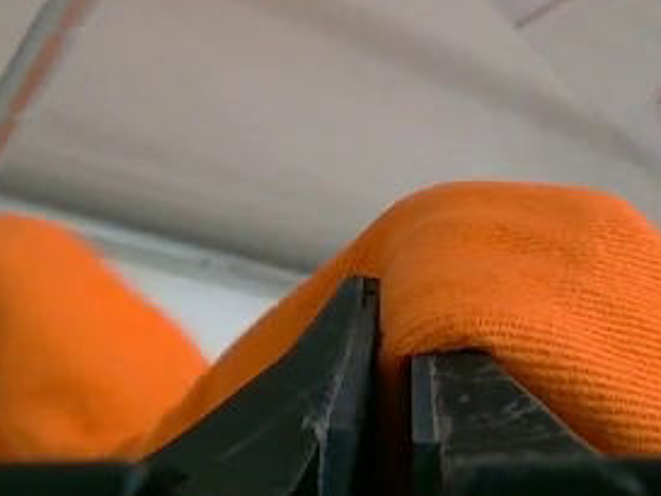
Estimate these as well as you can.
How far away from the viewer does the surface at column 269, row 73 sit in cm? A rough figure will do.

Roughly 75 cm.

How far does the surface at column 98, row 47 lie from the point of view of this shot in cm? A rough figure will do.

Roughly 71 cm.

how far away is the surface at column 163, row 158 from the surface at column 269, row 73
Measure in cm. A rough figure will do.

Roughly 12 cm.

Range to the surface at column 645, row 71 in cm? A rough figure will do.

Roughly 79 cm.

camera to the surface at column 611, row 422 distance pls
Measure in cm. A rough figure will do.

Roughly 10 cm.

